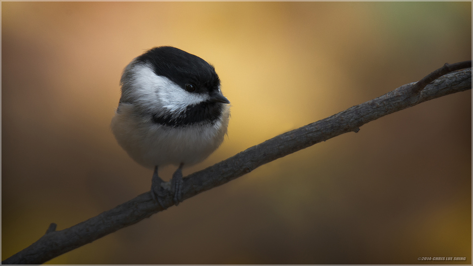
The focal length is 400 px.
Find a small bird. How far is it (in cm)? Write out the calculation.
Location: (169, 113)
Opposite edges: (162, 204), (172, 48)
Apparent size = sqrt((172 - 162)**2 + (204 - 48)**2) = 156 px
Physical size ~ 7.5 cm
Distance = focal length * physical size / apparent size = 400 * 7.5 / 156 = 19.2 cm
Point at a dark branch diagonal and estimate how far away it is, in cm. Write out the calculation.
Location: (243, 165)
Opposite edges: (5, 261), (469, 69)
Apparent size = sqrt((469 - 5)**2 + (261 - 69)**2) = 502 px
Physical size ~ 23.1 cm
Distance = focal length * physical size / apparent size = 400 * 23.1 / 502 = 18.4 cm
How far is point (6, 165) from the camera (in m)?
0.254
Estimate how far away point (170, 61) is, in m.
0.182
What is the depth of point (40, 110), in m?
0.266
